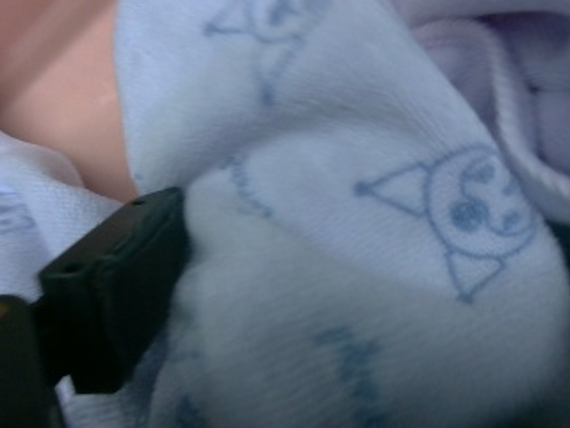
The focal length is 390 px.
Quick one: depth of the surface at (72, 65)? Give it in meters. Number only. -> 0.174
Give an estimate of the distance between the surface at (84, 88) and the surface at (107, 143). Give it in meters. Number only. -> 0.027
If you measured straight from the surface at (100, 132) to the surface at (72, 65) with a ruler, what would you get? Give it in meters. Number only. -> 0.034
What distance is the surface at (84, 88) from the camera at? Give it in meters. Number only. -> 0.172
